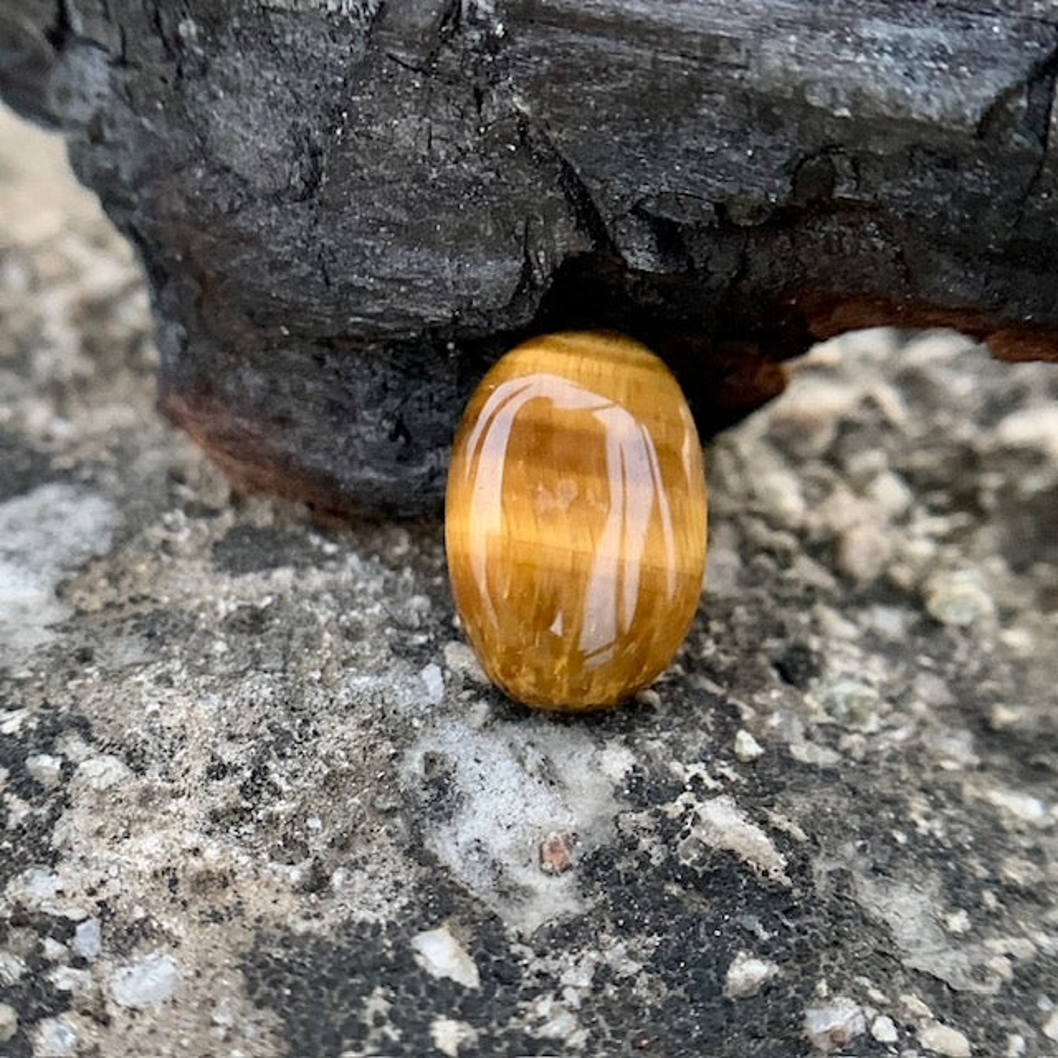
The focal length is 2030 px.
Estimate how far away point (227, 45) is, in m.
0.095
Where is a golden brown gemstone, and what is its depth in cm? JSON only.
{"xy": [577, 521], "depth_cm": 9.4}
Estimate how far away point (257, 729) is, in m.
0.095
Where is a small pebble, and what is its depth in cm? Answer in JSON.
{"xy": [445, 957], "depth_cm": 8.8}
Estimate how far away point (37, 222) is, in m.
0.136
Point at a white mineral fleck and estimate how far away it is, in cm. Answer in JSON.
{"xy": [739, 837], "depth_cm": 9.3}
